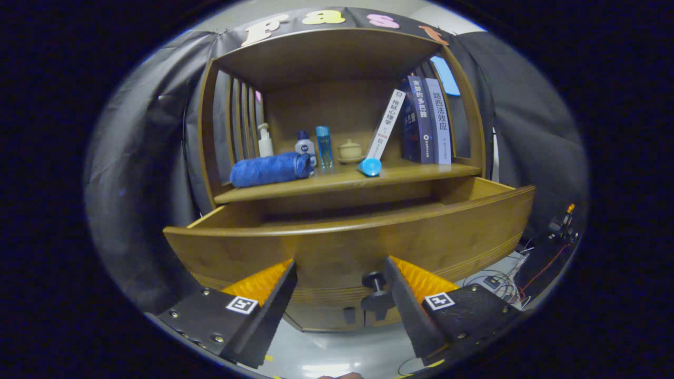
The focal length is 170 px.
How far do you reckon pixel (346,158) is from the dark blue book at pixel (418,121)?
The Euclidean distance from pixel (346,158) to the dark blue book at pixel (418,121) measures 23.9 cm.

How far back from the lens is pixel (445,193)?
Pixel (445,193) lies at roughly 37.9 cm from the camera.

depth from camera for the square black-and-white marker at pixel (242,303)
The square black-and-white marker at pixel (242,303) lies at roughly 6.1 cm from the camera.

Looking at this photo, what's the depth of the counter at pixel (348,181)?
Relative to the camera, the counter at pixel (348,181) sits at a depth of 26.8 cm.

